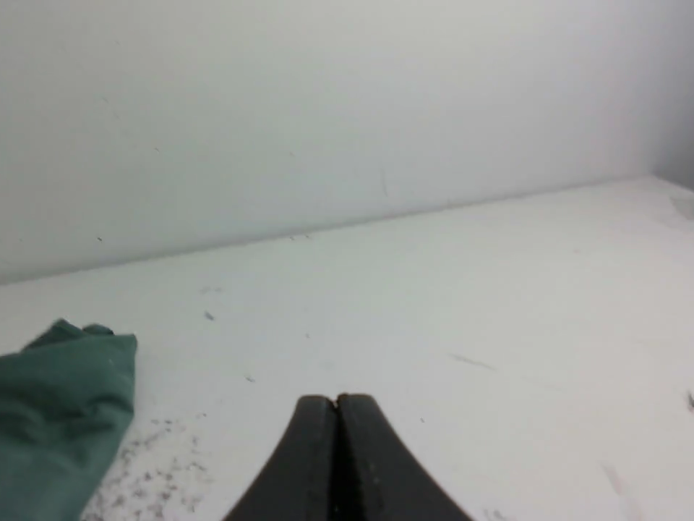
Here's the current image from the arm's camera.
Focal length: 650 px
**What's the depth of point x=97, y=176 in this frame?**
~73.3 centimetres.

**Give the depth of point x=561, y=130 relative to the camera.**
~78.8 centimetres.

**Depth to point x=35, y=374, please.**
~43.9 centimetres.

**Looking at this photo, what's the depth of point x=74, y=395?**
~43.7 centimetres.

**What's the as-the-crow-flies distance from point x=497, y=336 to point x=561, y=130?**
~38.1 centimetres.

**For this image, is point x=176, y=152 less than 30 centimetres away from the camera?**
Nope.

